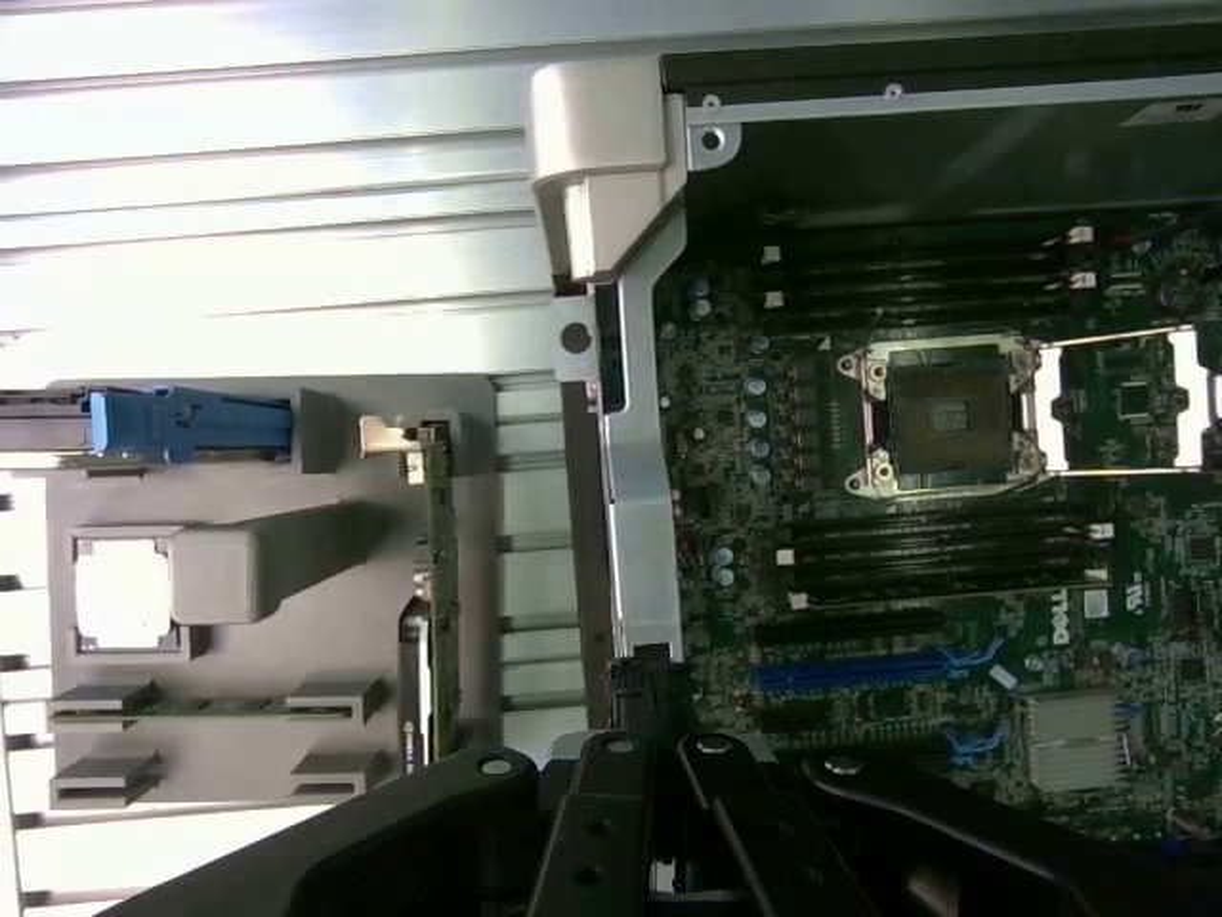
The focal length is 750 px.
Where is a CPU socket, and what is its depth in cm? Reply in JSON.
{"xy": [948, 411], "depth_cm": 35.1}
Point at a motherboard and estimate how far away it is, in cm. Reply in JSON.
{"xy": [944, 457], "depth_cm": 35.2}
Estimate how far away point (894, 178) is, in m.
0.282
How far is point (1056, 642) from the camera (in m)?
0.357
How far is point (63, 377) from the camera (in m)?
0.369
